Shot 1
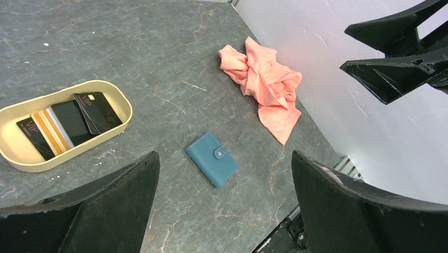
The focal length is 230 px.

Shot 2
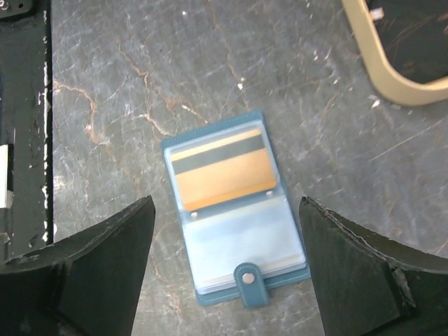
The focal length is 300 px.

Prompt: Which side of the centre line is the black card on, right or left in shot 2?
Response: Right.

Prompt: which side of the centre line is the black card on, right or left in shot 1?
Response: Left.

